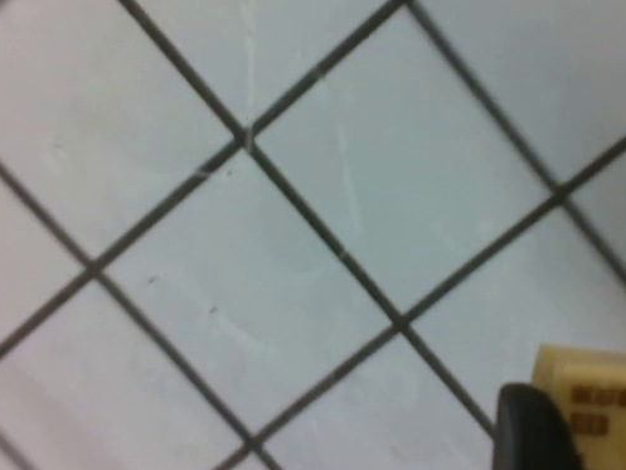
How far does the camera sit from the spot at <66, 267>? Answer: 15.7 centimeters
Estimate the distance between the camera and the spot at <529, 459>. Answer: 9.2 centimeters
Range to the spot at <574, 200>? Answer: 14.9 centimeters
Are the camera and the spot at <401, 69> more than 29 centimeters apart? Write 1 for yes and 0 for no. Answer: 0
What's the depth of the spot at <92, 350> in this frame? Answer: 16.0 centimeters
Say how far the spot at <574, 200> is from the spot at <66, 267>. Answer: 10.2 centimeters
